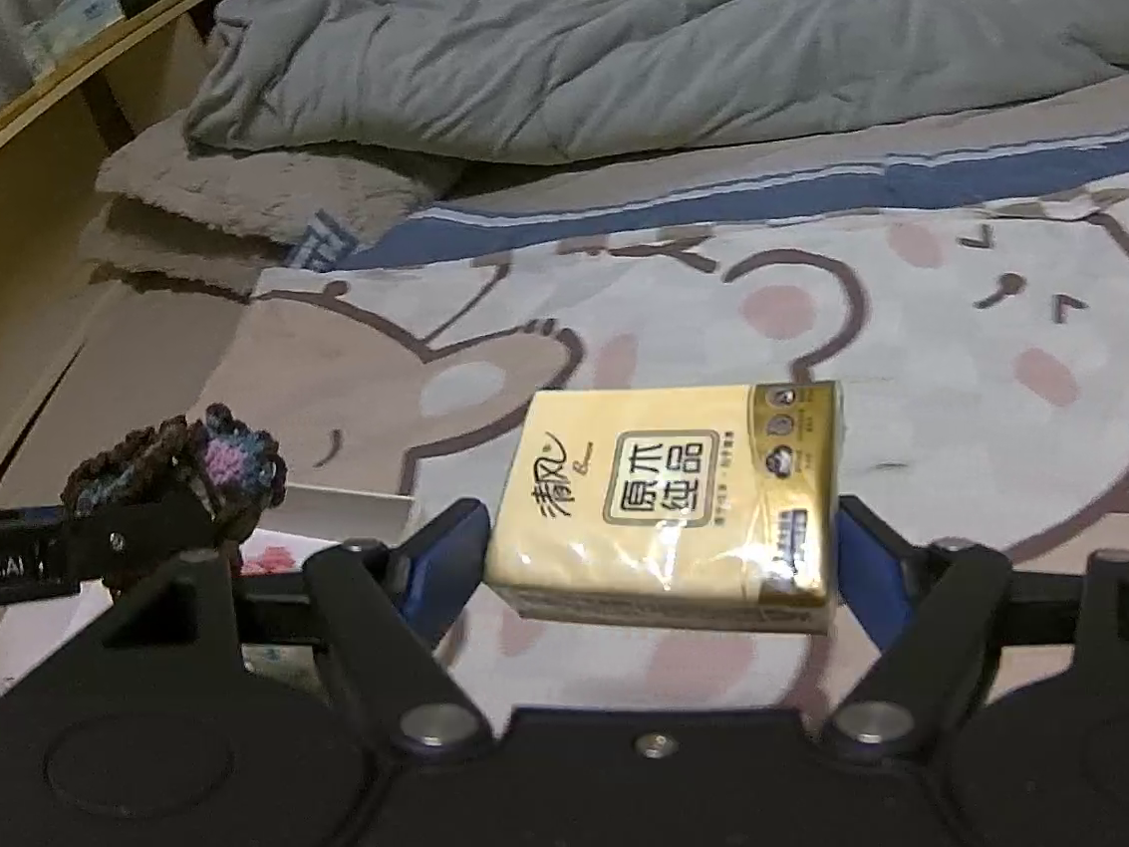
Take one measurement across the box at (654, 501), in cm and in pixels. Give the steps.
Physical span ≈ 5.7 cm
Opposite edges: (503, 496), (833, 508)
Apparent span = √((833 - 503)² + (508 - 496)²) = 330 px
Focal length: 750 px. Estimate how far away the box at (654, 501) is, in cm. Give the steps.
Depth = focal length · physical span / apparent span = 750 · 5.7 / 330 = 13.0 cm
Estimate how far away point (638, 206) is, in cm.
60.3
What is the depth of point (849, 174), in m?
0.56
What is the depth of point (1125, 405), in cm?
33.3
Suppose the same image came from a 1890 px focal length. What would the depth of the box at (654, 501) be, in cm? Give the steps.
Depth = focal length · physical span / apparent span = 1890 · 5.7 / 330 = 32.6 cm
